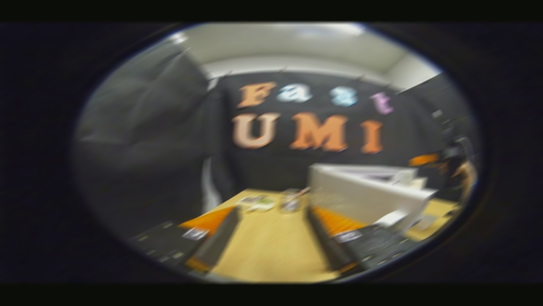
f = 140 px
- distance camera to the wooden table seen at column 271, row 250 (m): 0.269
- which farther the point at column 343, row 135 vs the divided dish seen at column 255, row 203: point at column 343, row 135
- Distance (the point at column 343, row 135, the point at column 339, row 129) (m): 0.058
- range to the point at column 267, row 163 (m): 0.951
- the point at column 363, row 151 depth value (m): 0.841
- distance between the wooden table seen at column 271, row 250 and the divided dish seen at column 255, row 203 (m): 0.354
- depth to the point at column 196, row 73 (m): 0.873
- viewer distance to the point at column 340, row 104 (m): 0.898
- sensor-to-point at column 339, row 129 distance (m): 0.877
